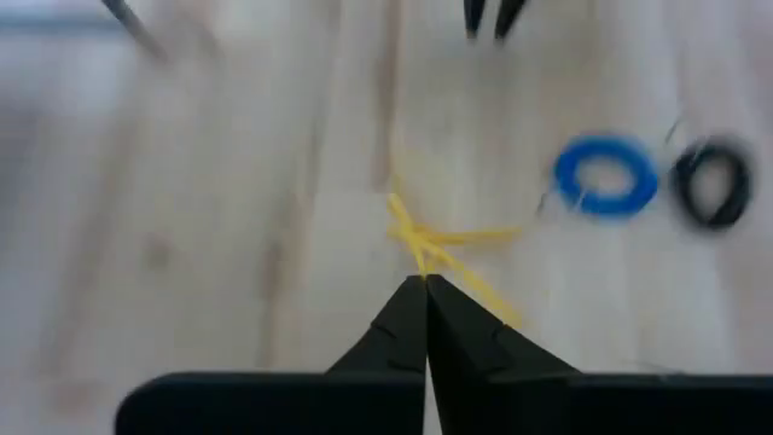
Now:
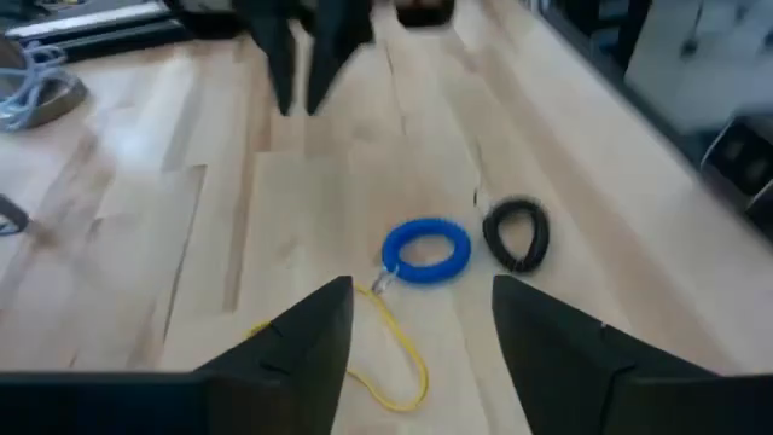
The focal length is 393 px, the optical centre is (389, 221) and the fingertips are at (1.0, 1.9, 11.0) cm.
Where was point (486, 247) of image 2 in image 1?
[671, 189]
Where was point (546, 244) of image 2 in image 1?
[744, 204]
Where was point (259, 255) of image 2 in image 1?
[408, 134]
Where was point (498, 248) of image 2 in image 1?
[688, 198]
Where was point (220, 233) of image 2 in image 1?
[361, 91]
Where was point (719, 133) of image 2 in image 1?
out of view
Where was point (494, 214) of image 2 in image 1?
[692, 160]
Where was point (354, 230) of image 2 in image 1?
[519, 127]
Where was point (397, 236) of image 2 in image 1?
[577, 150]
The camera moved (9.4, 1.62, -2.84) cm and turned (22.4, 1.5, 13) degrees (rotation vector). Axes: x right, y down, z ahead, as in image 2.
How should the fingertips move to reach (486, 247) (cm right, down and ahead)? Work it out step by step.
In image 1: (671, 189)
Lens distortion: small
With the camera's turn undone = (671, 189) rotated by (-22.4, -1.5, -13) degrees = (663, 281)
Disparity in x = 663 − 486 = 177 px
Pixels from centre = 663 − 389 = 274 px
Depth = (focal length × move right − pixels from centre × move ahead) ÷ disparity = (393 × 9.4 − 274 × (-2.84)) ÷ 177 = (3694.2 − (-778.16)) ÷ 177 = 4472.36 ÷ 177 = 25.3 cm
Right of the camera = (x − centre x) × depth ÷ focal length = (486 − 389) × 25.3 ÷ 393 = 6.2 cm
Down from the camera = (y − centre y) × depth ÷ focal length = (247 − 221) × 25.3 ÷ 393 = 1.7 cm
From the fingertips = (right, down, depth) − fingertips = (6.2, 1.7, 25.3) − (1.0, 1.9, 11.0) = (5.2, -0.2, 14.3) cm
Between the fingers? no
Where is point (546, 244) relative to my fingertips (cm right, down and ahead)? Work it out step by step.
In image 1: (744, 204)
Lens distortion: small
With the camera's turn undone = (744, 204) rotated by (-22.4, -1.5, -13) degrees = (737, 279)
Disparity in x = 737 − 546 = 191 px
Pixels from centre = 737 − 389 = 348 px
Depth = (focal length × move right − pixels from centre × move ahead) ÷ disparity = (393 × 9.4 − 348 × (-2.84)) ÷ 191 = (3694.2 − (-988.32)) ÷ 191 = 4682.52 ÷ 191 = 24.5 cm
Right of the camera = (x − centre x) × depth ÷ focal length = (546 − 389) × 24.5 ÷ 393 = 9.8 cm
Down from the camera = (y − centre y) × depth ÷ focal length = (244 − 221) × 24.5 ÷ 393 = 1.4 cm
From the fingertips = (right, down, depth) − fingertips = (9.8, 1.4, 24.5) − (1.0, 1.9, 11.0) = (8.8, -0.5, 13.5) cm
Between the fingers? no
